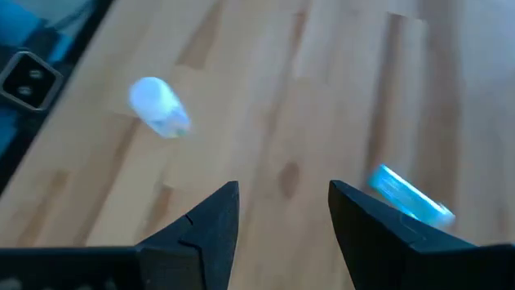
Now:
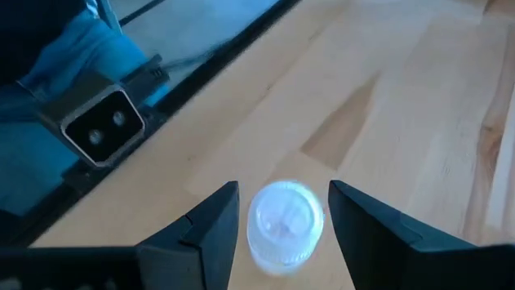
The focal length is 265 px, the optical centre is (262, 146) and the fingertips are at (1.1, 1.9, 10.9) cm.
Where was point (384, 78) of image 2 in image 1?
out of view
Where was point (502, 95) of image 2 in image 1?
out of view
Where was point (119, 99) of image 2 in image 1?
[29, 61]
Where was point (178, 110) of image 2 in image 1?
[80, 59]
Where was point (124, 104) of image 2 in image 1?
[34, 64]
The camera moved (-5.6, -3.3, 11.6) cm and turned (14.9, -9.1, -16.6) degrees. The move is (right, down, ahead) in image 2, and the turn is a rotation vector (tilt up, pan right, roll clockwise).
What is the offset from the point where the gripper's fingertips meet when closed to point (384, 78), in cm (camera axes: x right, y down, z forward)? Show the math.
In image 1: out of view, so can't triangulate
Estimated depth ≈ 23.9 cm
Right of the camera = (x − centre x) × depth / focal length = (384 − 262) × 23.9 / 265 = 11.0 cm
Down from the camera = (y − centre y) × depth / focal length = (78 − 146) × 23.9 / 265 = -6.1 cm
Offset = (right, down, depth) − fingertips = (11.0, -6.1, 23.9) − (1.1, 1.9, 10.9) = (9.9, -8.0, 13.0) cm
Is that point where the fingertips would close? no
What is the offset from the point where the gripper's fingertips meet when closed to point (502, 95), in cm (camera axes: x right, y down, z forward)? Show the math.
In image 1: out of view, so can't triangulate
Estimated depth ≈ 22.6 cm
Right of the camera ≈ 20.7 cm
Down from the camera ≈ -4.4 cm
Offset = (right, down, depth) − fingertips = (20.7, -4.4, 22.6) − (1.1, 1.9, 10.9) = (19.6, -6.3, 11.7) cm
Is that point where the fingertips would close? no
